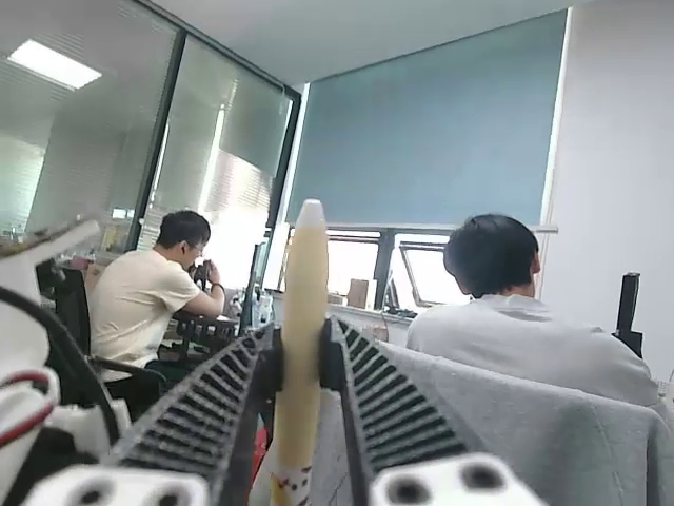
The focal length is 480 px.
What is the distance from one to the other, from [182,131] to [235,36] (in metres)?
0.748

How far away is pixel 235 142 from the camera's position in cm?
360.4

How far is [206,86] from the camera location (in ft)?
11.347

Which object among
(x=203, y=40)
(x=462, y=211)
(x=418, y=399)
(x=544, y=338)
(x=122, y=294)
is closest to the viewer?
(x=418, y=399)

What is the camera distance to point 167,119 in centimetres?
331.1

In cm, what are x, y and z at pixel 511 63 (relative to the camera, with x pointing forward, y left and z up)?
(255.7, -95.8, 98.5)

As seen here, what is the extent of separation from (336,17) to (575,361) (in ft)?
8.922

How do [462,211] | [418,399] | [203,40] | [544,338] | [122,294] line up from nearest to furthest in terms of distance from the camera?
[418,399] < [544,338] < [122,294] < [462,211] < [203,40]

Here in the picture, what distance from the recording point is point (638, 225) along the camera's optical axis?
1991 millimetres

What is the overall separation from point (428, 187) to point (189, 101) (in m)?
1.817

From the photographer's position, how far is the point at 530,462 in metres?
0.559

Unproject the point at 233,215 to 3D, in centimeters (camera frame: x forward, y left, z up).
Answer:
(360.7, 74.4, 24.9)

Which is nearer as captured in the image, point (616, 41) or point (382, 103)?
point (616, 41)

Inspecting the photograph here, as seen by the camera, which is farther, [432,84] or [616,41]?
[432,84]

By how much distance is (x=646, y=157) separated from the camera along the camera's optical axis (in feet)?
6.609

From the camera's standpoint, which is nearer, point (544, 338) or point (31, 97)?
point (544, 338)

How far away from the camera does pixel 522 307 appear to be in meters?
0.809

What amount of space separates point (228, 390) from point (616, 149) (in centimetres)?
241.5

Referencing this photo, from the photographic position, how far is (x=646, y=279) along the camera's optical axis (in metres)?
1.937

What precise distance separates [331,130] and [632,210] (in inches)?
80.84

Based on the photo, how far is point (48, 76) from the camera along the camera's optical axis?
2881 mm

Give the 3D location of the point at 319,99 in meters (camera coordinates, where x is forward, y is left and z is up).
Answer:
(3.624, 0.091, 1.129)

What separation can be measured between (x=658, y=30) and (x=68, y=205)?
10.657ft
